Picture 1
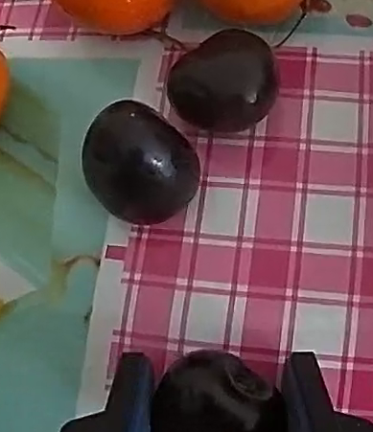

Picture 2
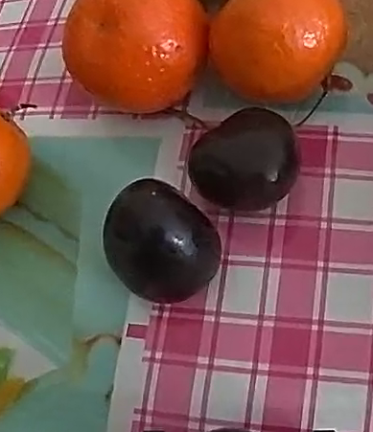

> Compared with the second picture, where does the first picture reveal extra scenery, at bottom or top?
bottom
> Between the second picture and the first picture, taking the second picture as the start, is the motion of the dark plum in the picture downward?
no
